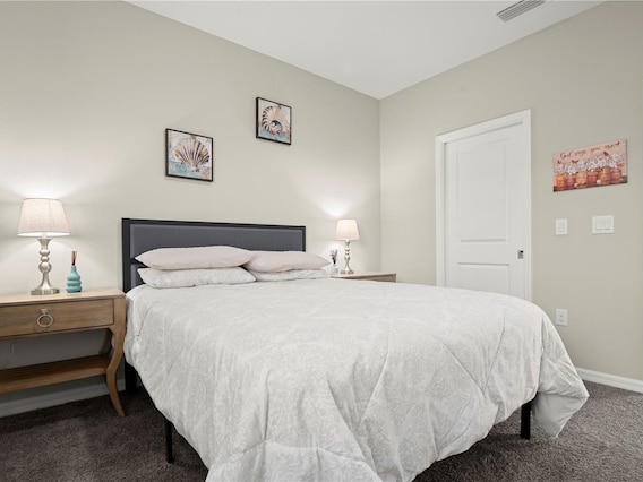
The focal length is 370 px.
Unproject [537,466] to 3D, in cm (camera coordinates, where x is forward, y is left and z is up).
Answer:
(153, -89, -93)

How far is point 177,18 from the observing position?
278 centimetres

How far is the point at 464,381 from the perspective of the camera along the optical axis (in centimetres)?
119

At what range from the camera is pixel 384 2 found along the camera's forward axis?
2595 millimetres

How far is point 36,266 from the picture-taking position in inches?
88.9

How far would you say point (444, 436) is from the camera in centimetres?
113

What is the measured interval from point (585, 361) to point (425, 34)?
108 inches

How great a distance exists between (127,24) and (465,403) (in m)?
3.05

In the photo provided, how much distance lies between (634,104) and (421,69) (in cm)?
172

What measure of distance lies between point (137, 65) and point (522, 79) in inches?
116

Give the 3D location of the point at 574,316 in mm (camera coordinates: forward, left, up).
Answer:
(2729, -1859, -553)

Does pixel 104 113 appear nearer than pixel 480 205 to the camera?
Yes

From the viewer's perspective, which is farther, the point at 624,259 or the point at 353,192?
the point at 353,192

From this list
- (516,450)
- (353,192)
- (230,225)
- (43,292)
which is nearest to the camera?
(516,450)

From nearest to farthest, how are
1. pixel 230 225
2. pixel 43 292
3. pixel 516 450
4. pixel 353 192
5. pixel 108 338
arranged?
pixel 516 450, pixel 43 292, pixel 108 338, pixel 230 225, pixel 353 192

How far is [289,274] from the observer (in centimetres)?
270

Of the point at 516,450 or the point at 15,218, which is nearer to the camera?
the point at 516,450

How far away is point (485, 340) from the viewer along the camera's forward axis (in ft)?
4.25

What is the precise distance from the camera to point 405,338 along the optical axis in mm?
1087

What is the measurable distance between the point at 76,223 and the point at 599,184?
138 inches

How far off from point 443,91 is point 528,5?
3.47 feet

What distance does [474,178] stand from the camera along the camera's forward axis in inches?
134

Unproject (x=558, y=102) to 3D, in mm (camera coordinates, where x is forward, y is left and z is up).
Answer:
(2800, -1787, 1045)
